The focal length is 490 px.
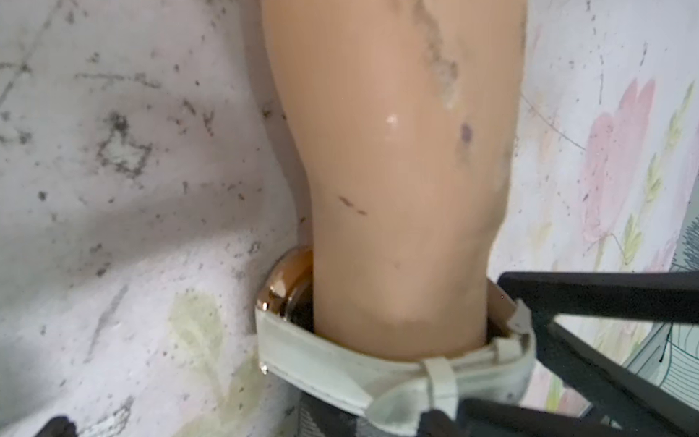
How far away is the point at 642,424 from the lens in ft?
0.49

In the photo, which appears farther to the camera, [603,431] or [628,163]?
[628,163]

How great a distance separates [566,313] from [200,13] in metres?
0.12

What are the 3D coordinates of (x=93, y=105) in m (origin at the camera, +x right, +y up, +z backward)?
(-0.049, 0.020, -0.084)

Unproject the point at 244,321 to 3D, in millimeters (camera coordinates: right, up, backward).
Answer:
(-30, -26, -134)

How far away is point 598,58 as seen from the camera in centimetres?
27.1

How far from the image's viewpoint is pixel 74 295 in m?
0.09

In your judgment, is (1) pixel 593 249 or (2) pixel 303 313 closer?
(2) pixel 303 313

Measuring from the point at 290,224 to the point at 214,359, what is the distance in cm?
4.0

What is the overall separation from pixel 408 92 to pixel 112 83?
56 mm

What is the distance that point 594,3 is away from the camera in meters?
0.25

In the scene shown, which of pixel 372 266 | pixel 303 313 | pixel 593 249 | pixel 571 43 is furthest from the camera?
pixel 593 249

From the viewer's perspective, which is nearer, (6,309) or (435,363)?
(6,309)

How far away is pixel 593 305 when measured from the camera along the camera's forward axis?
0.14 m

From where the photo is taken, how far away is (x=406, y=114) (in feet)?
0.30

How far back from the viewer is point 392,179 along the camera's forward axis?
9.8 centimetres

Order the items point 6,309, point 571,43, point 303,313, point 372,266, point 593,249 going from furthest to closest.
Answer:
point 593,249 > point 571,43 > point 303,313 > point 372,266 > point 6,309

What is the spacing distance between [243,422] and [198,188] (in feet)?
0.24

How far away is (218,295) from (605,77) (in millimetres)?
248

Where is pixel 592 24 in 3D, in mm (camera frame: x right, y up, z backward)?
(111, 87, -251)

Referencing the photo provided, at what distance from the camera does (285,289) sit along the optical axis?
0.13m

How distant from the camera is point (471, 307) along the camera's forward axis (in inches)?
4.76
